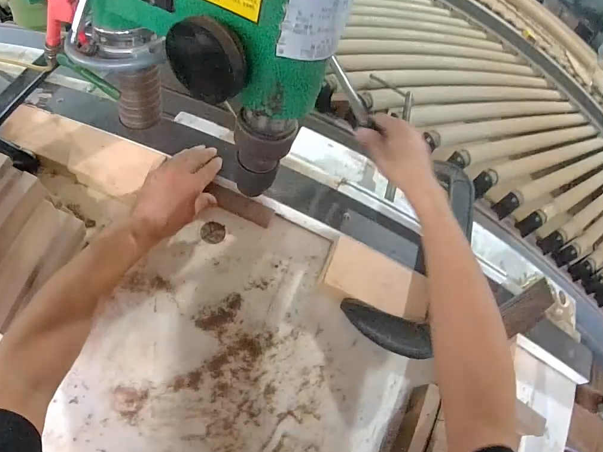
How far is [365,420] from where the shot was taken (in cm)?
43.7

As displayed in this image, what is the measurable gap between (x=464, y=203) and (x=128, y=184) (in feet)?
1.674

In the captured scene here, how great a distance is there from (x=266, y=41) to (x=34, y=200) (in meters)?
0.326

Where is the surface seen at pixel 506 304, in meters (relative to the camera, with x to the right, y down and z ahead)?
(0.347, 0.113, 0.534)

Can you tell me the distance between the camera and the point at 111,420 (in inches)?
13.84

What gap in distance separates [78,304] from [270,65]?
0.281 metres

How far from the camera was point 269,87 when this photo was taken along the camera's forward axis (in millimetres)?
290

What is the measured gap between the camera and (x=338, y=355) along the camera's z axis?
46.7cm

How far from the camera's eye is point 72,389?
35.3cm

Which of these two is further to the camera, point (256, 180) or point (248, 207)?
point (248, 207)

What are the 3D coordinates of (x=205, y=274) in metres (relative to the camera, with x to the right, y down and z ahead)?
(-0.126, 0.063, 0.468)

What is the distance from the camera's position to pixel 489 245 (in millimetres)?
679

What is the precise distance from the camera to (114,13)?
326 millimetres

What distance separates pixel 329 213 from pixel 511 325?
36.0 cm

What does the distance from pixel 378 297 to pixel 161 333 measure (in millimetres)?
289

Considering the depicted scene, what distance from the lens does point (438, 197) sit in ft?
1.272

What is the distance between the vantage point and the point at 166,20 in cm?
29.0

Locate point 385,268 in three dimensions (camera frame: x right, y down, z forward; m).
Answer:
(0.120, 0.056, 0.508)

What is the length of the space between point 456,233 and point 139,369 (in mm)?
397
